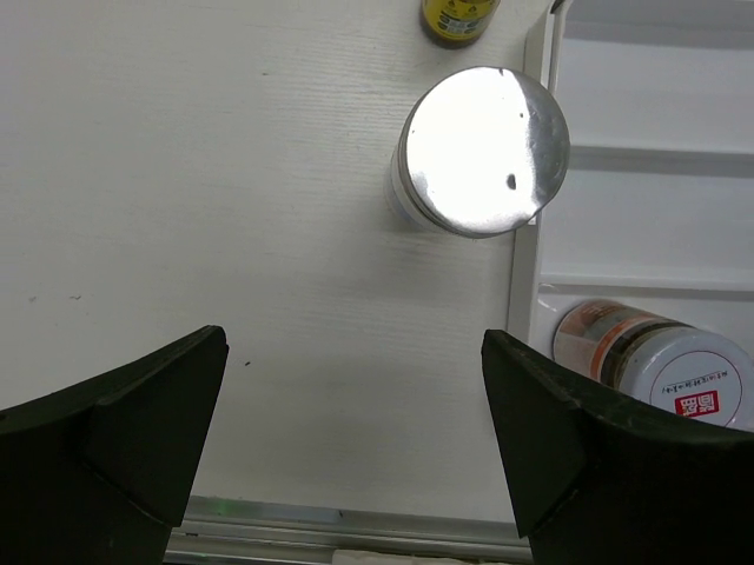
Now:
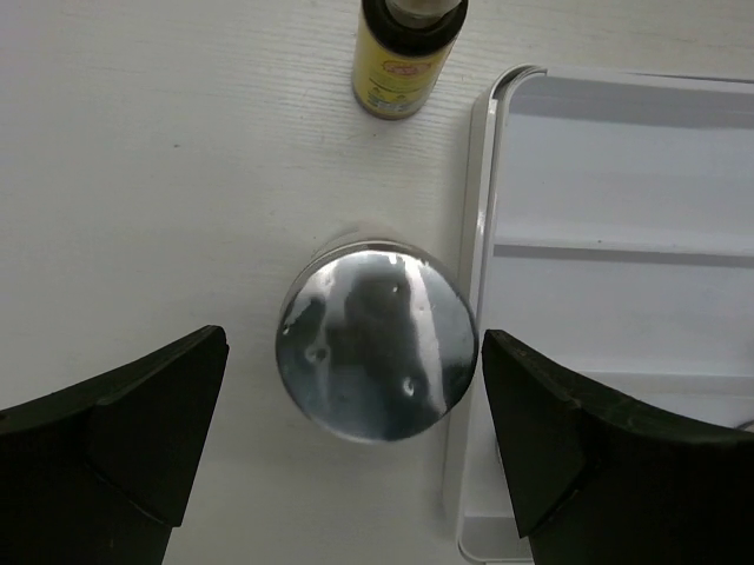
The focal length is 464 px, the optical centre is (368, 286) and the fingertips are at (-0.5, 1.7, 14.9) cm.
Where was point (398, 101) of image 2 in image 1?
[468, 17]
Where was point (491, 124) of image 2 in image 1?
[549, 35]
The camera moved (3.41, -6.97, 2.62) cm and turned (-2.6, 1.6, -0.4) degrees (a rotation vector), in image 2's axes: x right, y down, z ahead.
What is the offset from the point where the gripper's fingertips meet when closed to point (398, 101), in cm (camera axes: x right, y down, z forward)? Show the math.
Match in image 1: (468, 17)
Lens distortion: small
Without the rotation = (468, 17) rotated by (2.6, -1.6, 0.4) degrees = (459, -10)
Shift in y = -10 - 101 = -111 px
Pixels from centre = -10 - 286 = -296 px
Depth = (focal length * move down - pixels from centre * move ahead) / shift = (464 * (-6.97) - (-296) * 2.62) / (-111) = (-3234.08 - (-775.52)) / (-111) = -2458.56 / (-111) = 22.1 cm
Right of the camera = (x - centre x) * depth / focal length = (398 - 368) * 22.1 / 464 = 1.4 cm
Down from the camera = (y - centre y) * depth / focal length = (101 - 286) * 22.1 / 464 = -8.8 cm
Offset = (right, down, depth) - fingertips = (1.4, -8.8, 22.1) - (-0.5, 1.7, 14.9) = (1.9, -10.5, 7.2) cm
Between the fingers? no
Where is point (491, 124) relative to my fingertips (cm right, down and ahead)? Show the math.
Match in image 1: (549, 35)
Lens distortion: small
Without the rotation = (549, 35) rotated by (2.6, -1.6, 0.4) degrees = (541, 11)
Shift in y = 11 - 124 = -113 px
Pixels from centre = 11 - 286 = -275 px
Depth = (focal length * move down - pixels from centre * move ahead) / shift = (464 * (-6.97) - (-275) * 2.62) / (-113) = (-3234.08 - (-720.5)) / (-113) = -2513.58 / (-113) = 22.2 cm
Right of the camera = (x - centre x) * depth / focal length = (491 - 368) * 22.2 / 464 = 5.9 cm
Down from the camera = (y - centre y) * depth / focal length = (124 - 286) * 22.2 / 464 = -7.8 cm
Offset = (right, down, depth) - fingertips = (5.9, -7.8, 22.2) - (-0.5, 1.7, 14.9) = (6.4, -9.5, 7.3) cm
Between the fingers? no
